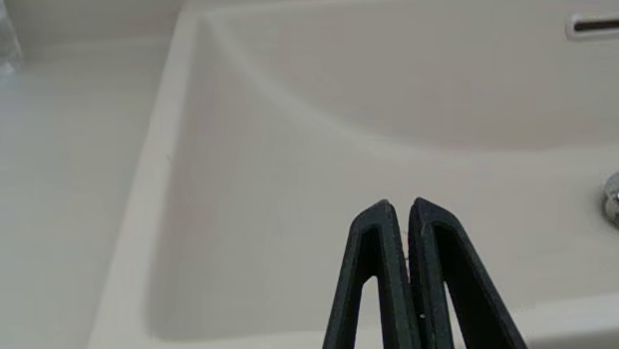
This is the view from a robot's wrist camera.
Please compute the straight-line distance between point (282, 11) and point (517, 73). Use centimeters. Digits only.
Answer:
17.3
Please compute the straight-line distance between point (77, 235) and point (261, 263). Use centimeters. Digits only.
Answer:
9.5
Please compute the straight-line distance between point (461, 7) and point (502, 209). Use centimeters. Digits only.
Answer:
14.5
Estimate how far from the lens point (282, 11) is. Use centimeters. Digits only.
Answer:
45.1
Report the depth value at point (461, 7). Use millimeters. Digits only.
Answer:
459
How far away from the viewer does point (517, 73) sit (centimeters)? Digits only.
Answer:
47.1
